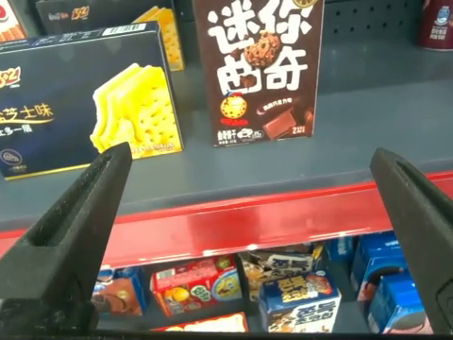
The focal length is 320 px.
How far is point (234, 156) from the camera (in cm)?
27.5
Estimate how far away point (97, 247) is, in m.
0.10
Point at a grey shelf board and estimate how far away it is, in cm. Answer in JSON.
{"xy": [413, 100], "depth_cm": 32.5}
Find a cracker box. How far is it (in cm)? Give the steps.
Pixel: (195, 284)
Edges: (155, 295), (237, 274)
Size in the image = √((237 − 155)² + (295 − 274)²) = 85 px
Physical size ≈ 14.7 cm
Depth = focal length × physical size / size in the image = 320 × 14.7 / 85 = 55.3 cm
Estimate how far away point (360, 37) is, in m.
0.47
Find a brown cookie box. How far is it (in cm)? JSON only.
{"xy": [259, 34], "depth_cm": 22.6}
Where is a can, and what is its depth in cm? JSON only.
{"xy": [451, 15], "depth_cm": 38.2}
